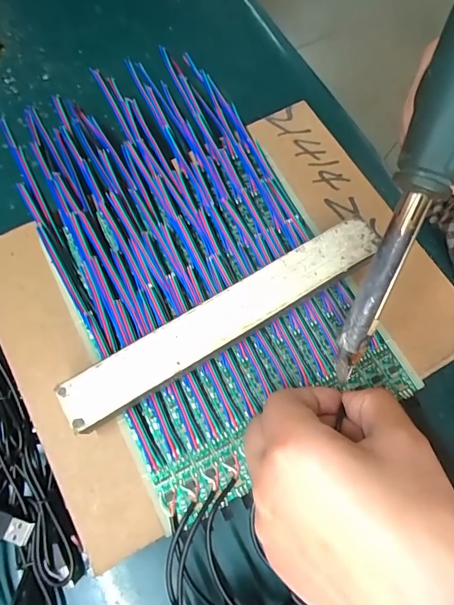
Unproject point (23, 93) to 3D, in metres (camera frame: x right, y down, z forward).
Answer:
(-0.173, -0.178, 0.354)

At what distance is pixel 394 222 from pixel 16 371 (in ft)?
0.729

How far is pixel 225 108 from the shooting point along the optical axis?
28.9 cm

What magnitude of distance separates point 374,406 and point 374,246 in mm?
98

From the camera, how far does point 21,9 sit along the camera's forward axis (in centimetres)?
38.5

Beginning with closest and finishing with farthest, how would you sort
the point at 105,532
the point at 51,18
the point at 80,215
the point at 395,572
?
the point at 395,572, the point at 105,532, the point at 80,215, the point at 51,18

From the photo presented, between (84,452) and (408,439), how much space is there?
0.167 meters

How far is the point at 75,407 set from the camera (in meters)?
0.207

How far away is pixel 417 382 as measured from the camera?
232mm

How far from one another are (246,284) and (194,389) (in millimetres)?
68

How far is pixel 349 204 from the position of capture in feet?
0.906

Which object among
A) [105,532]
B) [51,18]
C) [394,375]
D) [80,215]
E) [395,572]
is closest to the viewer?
[395,572]

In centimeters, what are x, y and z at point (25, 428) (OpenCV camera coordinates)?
(-12.1, 7.7, 24.6)

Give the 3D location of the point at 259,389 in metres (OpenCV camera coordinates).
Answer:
(0.019, 0.051, 0.232)

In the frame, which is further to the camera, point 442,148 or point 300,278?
point 300,278

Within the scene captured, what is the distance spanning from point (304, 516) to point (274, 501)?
0.045 feet

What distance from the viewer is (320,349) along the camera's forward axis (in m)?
0.240

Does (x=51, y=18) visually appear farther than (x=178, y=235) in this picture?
Yes

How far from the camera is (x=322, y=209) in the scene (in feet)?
0.900

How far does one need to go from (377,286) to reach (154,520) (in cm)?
16.7

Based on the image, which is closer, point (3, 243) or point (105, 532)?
point (105, 532)

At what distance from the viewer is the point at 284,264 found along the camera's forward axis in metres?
0.234

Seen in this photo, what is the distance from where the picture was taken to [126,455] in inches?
8.78
